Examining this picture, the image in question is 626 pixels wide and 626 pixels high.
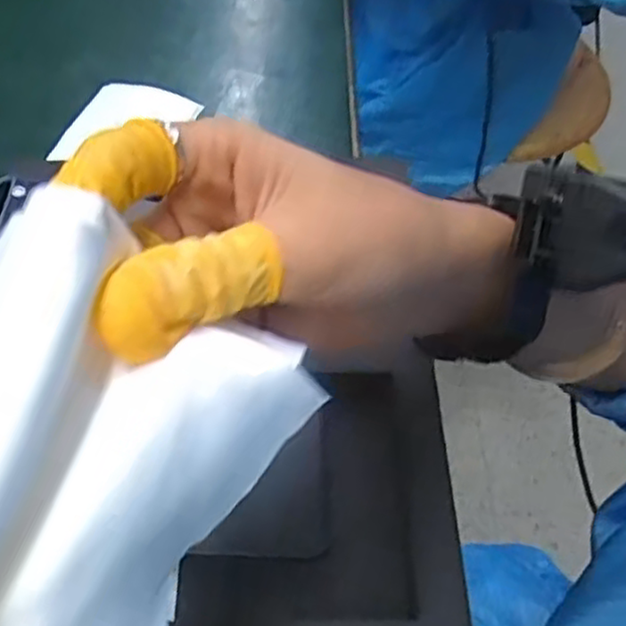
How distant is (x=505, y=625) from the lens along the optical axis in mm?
387

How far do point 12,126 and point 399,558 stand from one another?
361 mm

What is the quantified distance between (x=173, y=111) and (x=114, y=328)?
1.149 feet

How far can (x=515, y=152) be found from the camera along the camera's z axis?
0.927m

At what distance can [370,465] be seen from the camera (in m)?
0.295

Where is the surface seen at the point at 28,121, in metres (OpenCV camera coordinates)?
(-0.189, -0.127, 0.452)

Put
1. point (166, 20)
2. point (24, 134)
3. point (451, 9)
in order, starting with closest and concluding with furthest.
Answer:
point (24, 134), point (166, 20), point (451, 9)

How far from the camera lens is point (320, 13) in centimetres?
50.9

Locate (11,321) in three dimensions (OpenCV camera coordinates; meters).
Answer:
(-0.058, 0.002, 0.132)

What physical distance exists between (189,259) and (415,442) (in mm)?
166

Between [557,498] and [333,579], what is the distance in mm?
957

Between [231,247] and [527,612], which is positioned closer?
[231,247]

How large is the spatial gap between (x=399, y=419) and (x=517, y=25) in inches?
24.12

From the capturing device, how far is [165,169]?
169mm

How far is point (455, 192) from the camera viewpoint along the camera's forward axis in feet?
2.869

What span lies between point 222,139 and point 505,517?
1.098 m

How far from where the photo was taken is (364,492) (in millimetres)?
294

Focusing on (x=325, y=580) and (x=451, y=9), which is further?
(x=451, y=9)

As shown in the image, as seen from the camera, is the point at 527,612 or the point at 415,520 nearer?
the point at 415,520

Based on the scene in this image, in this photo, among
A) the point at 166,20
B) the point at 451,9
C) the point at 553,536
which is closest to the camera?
the point at 166,20

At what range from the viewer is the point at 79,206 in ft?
0.471

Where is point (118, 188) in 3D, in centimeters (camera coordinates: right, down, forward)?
(-4.4, -2.8, 15.5)

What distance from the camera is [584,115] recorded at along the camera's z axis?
965mm
